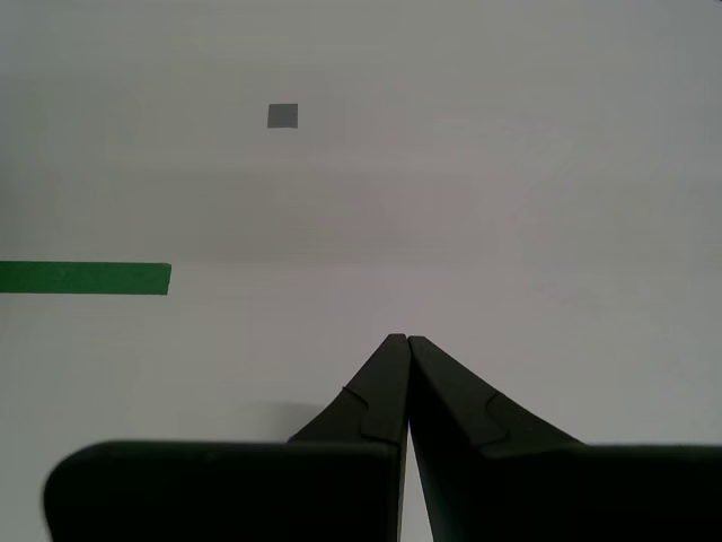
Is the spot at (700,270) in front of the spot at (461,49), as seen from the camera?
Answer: Yes.
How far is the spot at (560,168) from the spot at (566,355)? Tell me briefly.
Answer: ~6.1 inches
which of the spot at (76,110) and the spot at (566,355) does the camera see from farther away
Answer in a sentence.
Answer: I'd go with the spot at (76,110).
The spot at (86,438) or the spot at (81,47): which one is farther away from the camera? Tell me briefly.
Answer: Farther: the spot at (81,47)
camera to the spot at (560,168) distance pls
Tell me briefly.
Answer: About 14.4 inches from the camera.
